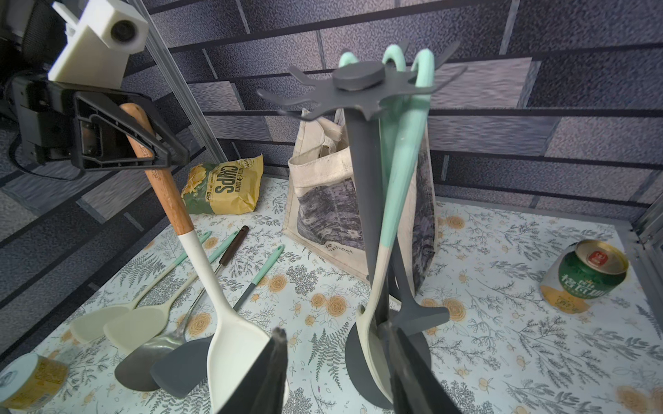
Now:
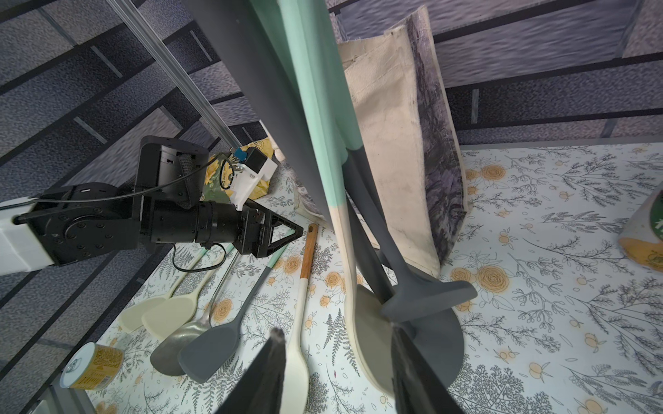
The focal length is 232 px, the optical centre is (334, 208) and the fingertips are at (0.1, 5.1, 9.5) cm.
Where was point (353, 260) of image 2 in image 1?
[380, 286]
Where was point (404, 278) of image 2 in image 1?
[409, 302]
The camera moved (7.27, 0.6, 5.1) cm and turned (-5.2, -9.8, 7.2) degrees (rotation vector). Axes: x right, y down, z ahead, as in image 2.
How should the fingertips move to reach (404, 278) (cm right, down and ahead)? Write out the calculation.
In image 1: (409, 302)
Lens distortion: small
Without the rotation = (409, 302) rotated by (5.2, 9.8, -7.2) degrees = (463, 272)
Parallax in x = 463 - 404 = 59 px
Pixels from centre = 463 - 334 = 129 px
Depth = (focal length * move right - pixels from centre * move ahead) / parallax = (232 * 7.27 - 129 * 5.1) / 59 = (1686.64 - 657.9) / 59 = 1028.74 / 59 = 17.4 cm
Right of the camera ~ 5.3 cm
Down from the camera ~ 4.9 cm
From the fingertips = (right, down, depth) - fingertips = (5.3, 4.9, 17.4) - (0.1, 5.1, 9.5) = (5.2, -0.2, 7.9) cm
Would closing now pinch that exact spot? no
